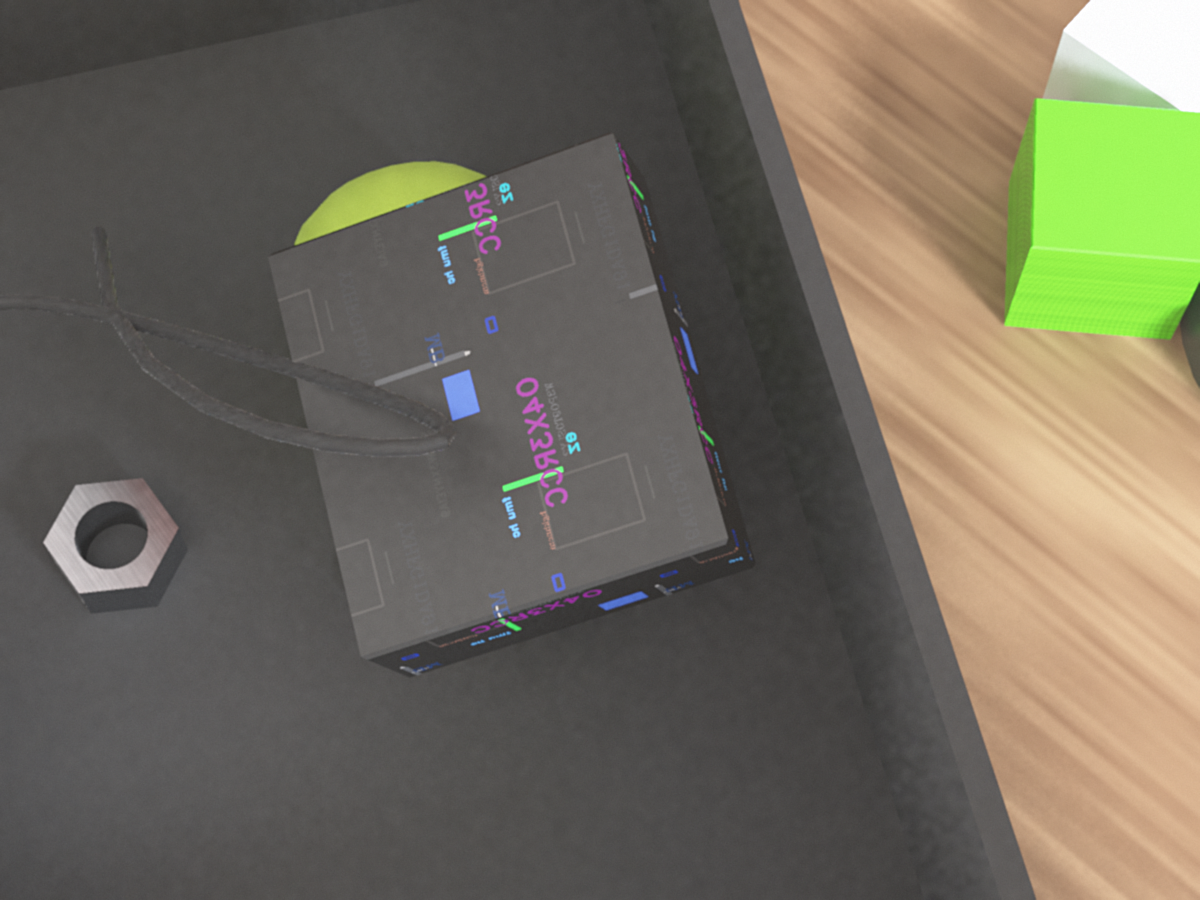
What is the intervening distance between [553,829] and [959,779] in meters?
0.104

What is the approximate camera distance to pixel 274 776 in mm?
520

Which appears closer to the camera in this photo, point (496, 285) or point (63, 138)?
point (496, 285)

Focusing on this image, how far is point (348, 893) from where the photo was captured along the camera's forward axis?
0.509 metres

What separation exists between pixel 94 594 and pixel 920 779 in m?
0.183

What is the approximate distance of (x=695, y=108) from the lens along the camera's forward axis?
1.843 feet

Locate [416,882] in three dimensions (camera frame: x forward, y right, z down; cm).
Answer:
(51.0, -3.9, 9.2)

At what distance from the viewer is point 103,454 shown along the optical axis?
1.805ft

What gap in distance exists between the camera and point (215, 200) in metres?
0.577

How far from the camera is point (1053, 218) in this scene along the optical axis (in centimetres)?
53.4

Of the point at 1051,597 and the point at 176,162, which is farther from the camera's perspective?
the point at 176,162

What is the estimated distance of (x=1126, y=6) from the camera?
0.566 meters

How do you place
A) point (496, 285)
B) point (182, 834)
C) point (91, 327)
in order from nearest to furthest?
point (496, 285)
point (182, 834)
point (91, 327)

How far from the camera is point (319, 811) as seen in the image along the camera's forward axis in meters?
0.516

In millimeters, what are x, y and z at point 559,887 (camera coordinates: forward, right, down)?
(510, -9, 93)

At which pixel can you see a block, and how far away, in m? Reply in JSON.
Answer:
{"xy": [1104, 219], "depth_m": 0.533}

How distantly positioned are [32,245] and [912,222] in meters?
0.211

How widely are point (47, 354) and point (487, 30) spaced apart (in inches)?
5.32
